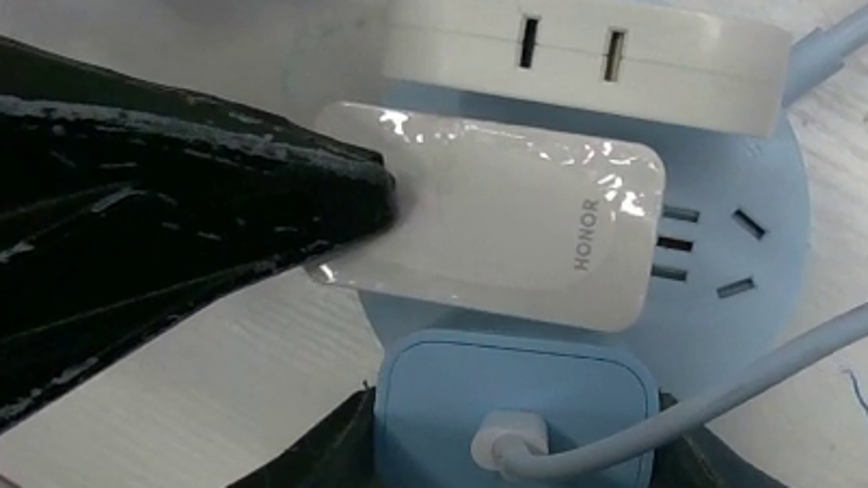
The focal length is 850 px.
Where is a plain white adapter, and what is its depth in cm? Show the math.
Pixel: (536, 44)
Opposite edges: (386, 19), (783, 84)
Size in pixels = √((783 − 386)² + (84 − 19)²) = 402 px
Actual size ≈ 6.1 cm
Depth = focal length × actual size / size in pixels = 850 × 6.1 / 402 = 12.9 cm
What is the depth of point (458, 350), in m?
0.127
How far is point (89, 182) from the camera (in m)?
0.099
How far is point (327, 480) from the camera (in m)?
0.101
